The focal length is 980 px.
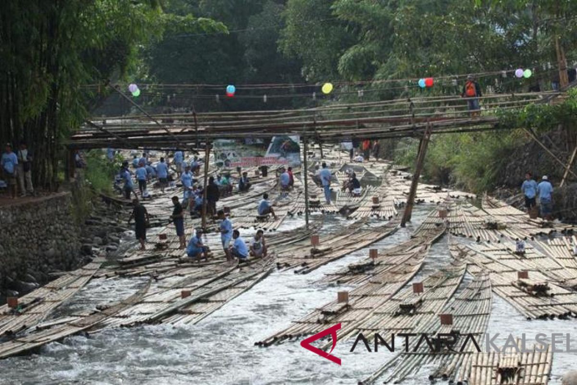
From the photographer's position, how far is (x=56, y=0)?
2239 cm

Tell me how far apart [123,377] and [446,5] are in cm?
3397

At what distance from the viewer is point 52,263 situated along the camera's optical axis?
2281 centimetres

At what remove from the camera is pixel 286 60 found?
5944 cm

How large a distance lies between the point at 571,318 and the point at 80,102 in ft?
49.1

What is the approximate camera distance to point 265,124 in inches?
1069

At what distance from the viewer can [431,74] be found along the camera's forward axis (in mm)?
37562

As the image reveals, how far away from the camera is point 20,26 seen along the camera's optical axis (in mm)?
21484

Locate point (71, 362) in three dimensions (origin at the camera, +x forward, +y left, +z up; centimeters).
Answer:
(1473, 327, -256)

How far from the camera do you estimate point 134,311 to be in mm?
17422

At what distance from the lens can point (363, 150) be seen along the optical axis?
1949 inches

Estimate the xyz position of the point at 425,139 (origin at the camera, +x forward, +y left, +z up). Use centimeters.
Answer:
(2722, -383, 148)

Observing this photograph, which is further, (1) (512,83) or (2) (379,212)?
(1) (512,83)

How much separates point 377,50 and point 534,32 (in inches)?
487

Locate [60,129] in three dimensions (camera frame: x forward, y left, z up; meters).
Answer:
(24.86, 5.80, 1.61)

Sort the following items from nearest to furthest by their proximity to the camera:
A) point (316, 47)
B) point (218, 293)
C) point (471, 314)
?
point (471, 314), point (218, 293), point (316, 47)

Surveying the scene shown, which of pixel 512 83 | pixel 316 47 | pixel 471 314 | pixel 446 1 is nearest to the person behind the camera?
pixel 471 314

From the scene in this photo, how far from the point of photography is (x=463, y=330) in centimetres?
1460

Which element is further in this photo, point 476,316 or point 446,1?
point 446,1

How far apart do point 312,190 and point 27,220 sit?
690 inches

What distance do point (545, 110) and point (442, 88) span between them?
32.5 ft

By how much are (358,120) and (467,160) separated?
34.1ft

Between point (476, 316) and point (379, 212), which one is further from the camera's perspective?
point (379, 212)
